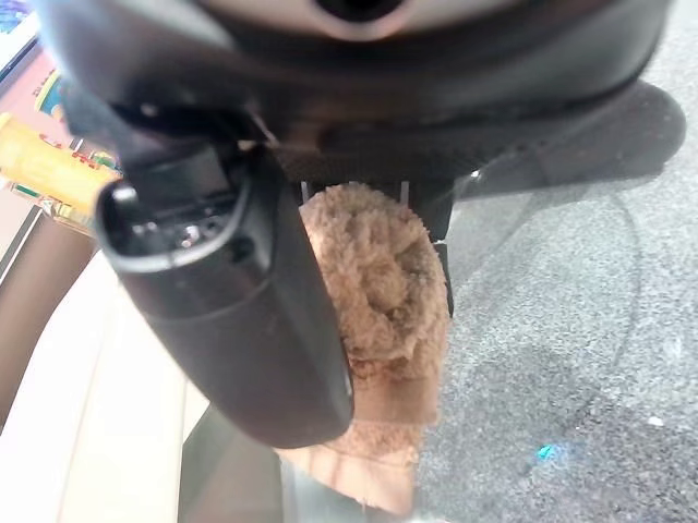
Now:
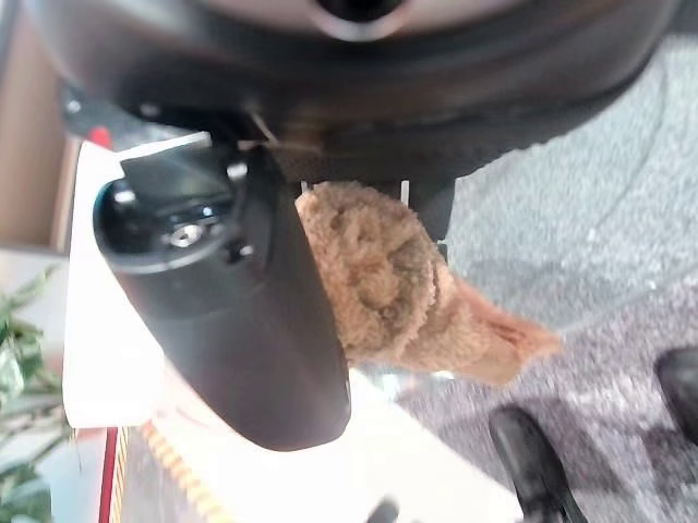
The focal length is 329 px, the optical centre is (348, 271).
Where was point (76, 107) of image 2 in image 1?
on the gripper
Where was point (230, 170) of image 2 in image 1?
moved
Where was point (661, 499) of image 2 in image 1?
out of view
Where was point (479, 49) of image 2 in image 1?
on the gripper
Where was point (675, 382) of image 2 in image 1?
out of view
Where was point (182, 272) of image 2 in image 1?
on the gripper
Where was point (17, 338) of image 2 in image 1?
out of view
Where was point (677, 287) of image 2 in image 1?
out of view
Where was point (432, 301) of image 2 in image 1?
moved
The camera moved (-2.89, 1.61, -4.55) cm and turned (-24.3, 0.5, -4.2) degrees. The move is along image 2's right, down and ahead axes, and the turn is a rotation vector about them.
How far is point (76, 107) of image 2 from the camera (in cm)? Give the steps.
Match in image 1: it moves with the camera, so can't triangulate
Depth ≈ 5.1 cm
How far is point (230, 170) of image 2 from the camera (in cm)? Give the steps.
Match in image 1: it moved, so can't triangulate
Depth ≈ 5.8 cm
